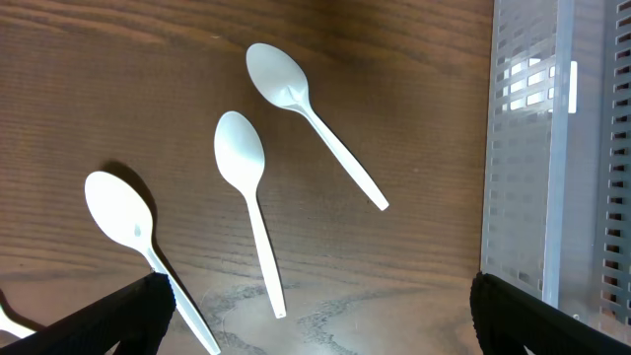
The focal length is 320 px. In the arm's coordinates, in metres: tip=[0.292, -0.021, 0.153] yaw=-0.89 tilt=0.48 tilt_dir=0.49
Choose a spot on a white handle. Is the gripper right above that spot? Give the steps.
White handle: pixel (261, 241)
Where the gripper would land: (296, 222)
Gap right in the image ≈ -0.028 m
Gap up in the image ≈ -0.015 m
Image right, in the arm's axes = (cos(yaw), sin(yaw)) = (cos(-0.89), sin(-0.89)) = (0.629, -0.777)
Image up, in the arm's axes = (-sin(yaw), cos(yaw)) = (0.777, 0.629)
Move = gap right × image right + gap up × image up = -0.028 × (0.629, -0.777) + (-0.015) × (0.777, 0.629) = (-0.029, 0.012) m
Goal = tip + move = (0.292, -0.021) + (-0.029, 0.012) = (0.263, -0.009) m
Length of the move = √((-0.029)² + 0.012²) = 0.031 m
Lined up (within 0.02 m)? 0.031 ≥ 0.02, so no
